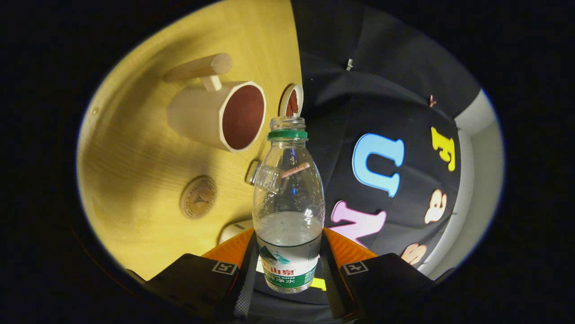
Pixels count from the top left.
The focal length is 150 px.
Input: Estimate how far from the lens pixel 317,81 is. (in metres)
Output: 0.750 m.
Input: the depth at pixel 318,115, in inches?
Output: 28.1 in.
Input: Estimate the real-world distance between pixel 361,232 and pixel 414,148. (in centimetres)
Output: 61.4 cm.
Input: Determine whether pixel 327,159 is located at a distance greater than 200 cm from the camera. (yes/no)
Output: No.
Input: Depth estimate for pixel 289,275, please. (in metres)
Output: 0.095 m.
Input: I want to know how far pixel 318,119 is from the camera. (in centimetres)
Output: 70.7 cm.
